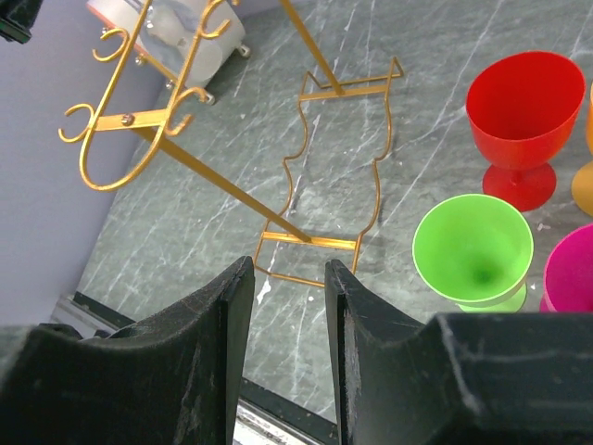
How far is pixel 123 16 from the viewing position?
23.32 inches

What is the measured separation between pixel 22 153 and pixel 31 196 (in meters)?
0.087

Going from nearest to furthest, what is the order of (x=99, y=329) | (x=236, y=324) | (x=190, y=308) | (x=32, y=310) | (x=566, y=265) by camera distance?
(x=190, y=308) < (x=236, y=324) < (x=566, y=265) < (x=99, y=329) < (x=32, y=310)

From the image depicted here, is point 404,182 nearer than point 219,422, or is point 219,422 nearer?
point 219,422

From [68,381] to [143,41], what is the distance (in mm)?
698

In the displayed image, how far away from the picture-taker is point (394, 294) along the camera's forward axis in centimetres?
45.2

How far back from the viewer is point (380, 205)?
0.503 metres

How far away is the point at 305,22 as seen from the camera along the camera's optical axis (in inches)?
28.37

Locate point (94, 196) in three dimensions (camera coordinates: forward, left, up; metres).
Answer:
(0.849, 0.492, 0.056)

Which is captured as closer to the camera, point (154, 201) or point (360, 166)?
point (360, 166)

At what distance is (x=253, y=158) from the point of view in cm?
66.2

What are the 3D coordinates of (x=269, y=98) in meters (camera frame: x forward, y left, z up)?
(0.696, 0.066, 0.231)

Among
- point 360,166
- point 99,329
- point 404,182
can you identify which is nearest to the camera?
point 404,182

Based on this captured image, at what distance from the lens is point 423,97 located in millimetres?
526

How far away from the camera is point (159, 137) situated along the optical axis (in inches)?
8.99

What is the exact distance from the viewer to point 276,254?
0.563m

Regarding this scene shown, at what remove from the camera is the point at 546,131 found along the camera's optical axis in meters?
0.343

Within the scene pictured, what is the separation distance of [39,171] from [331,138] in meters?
0.619

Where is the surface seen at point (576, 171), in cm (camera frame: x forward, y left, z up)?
(39.8, -30.2, 5.3)

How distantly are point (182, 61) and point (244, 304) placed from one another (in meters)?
0.650

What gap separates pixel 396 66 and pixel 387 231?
0.277 m

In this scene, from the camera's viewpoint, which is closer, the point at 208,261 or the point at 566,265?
the point at 566,265

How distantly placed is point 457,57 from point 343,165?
0.224 meters
